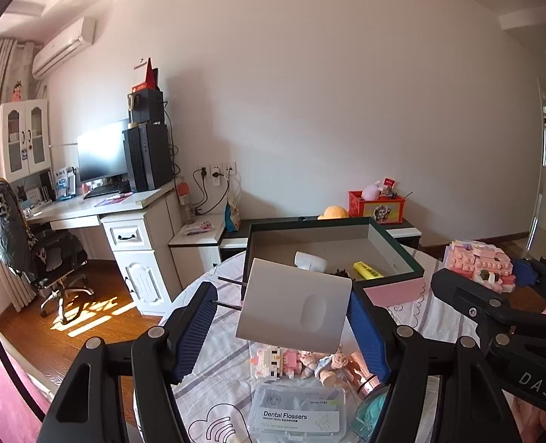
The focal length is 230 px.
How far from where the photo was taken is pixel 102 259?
1745 millimetres

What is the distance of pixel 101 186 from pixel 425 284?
6.292 ft

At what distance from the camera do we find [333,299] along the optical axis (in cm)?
10.0

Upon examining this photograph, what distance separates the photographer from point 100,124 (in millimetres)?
1308

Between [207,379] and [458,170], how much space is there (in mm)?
2066

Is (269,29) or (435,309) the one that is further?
(269,29)

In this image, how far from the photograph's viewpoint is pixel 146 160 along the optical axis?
1094 millimetres

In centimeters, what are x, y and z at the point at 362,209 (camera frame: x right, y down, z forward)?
(53.5, -7.1, 131.8)

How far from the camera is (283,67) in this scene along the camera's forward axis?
1.224 metres

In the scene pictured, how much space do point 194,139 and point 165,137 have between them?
0.199 metres

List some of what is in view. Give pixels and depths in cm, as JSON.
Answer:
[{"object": "little doll", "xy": [323, 363], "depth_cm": 20.3}]

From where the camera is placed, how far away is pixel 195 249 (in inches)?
47.84

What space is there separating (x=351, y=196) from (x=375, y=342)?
1.469 metres

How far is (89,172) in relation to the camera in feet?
4.182

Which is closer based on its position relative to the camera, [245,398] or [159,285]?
[245,398]

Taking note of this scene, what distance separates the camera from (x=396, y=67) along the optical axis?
1181 millimetres

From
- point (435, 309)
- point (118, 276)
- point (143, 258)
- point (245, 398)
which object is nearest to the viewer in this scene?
point (245, 398)

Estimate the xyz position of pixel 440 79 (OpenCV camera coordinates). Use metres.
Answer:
(1.261, -1.091, 1.172)
